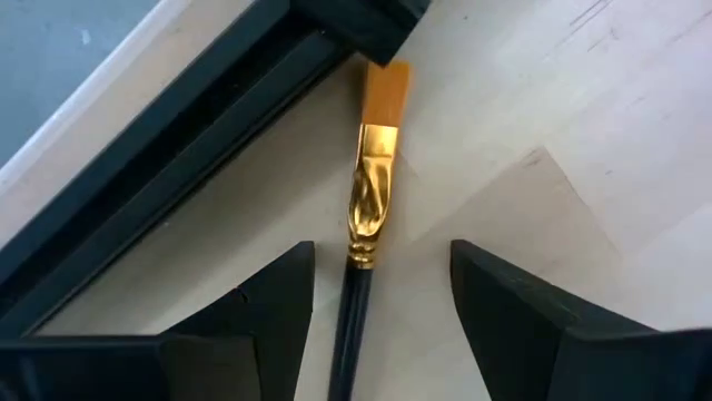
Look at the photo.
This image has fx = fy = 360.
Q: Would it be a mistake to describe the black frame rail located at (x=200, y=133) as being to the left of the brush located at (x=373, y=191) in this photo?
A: No.
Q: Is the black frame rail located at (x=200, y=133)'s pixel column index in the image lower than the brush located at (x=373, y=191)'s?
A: Yes.
